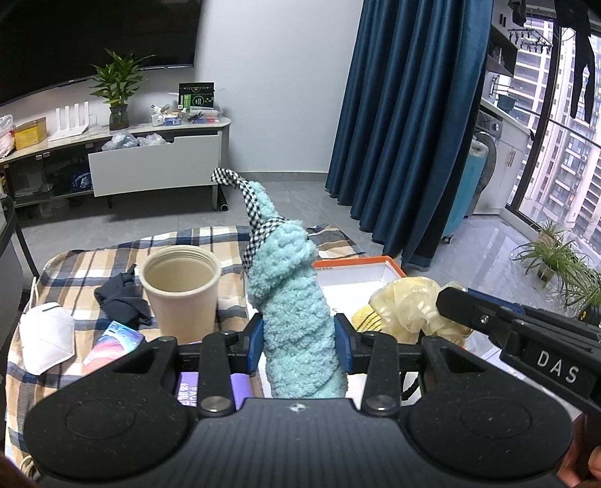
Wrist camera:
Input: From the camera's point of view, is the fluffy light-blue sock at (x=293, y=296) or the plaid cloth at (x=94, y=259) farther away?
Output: the plaid cloth
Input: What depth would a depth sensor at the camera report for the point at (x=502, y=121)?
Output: ~46 inches
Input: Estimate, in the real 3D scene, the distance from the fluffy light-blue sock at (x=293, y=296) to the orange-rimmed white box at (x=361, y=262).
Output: ~10 inches
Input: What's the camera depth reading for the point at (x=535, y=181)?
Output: ~60 inches
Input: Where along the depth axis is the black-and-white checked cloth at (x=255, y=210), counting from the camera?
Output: ~5 inches
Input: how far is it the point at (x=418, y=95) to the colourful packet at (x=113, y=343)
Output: ~40 inches
